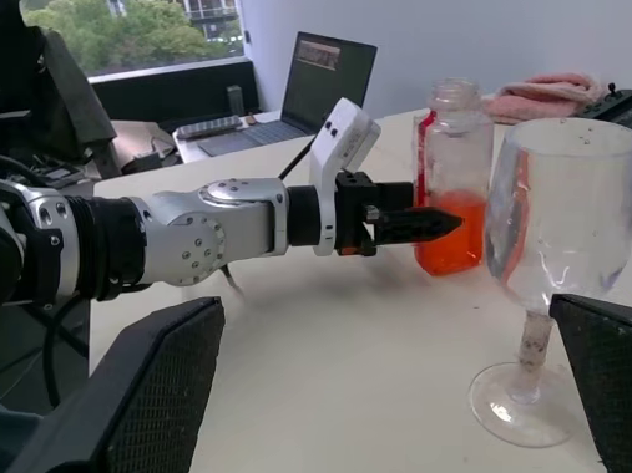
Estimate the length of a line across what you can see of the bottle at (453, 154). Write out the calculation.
Actual size ≈ 15.8 cm
Opposite edges: (453, 79), (453, 271)
Size in pixels = 271 − 79 = 192 px
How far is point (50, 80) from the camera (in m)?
1.470
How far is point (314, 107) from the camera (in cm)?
108.8
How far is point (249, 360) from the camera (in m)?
0.334
